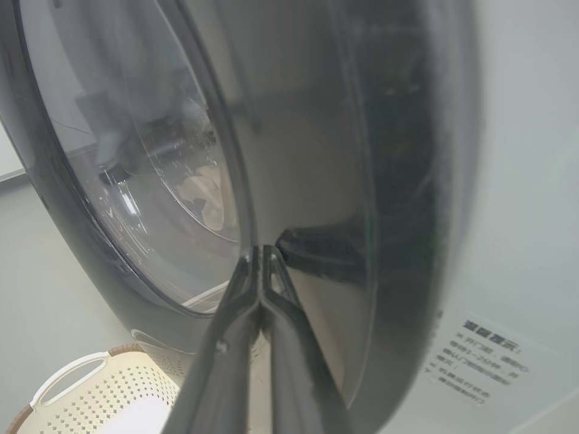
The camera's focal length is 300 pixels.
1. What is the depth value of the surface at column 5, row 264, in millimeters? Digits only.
658
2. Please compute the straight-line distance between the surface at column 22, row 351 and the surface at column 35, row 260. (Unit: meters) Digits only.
0.262
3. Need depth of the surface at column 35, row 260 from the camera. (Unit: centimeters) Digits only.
68.5
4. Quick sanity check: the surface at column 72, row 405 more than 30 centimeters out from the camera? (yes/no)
yes
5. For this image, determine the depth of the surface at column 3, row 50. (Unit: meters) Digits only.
0.229
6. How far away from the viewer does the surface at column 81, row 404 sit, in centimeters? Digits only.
41.9
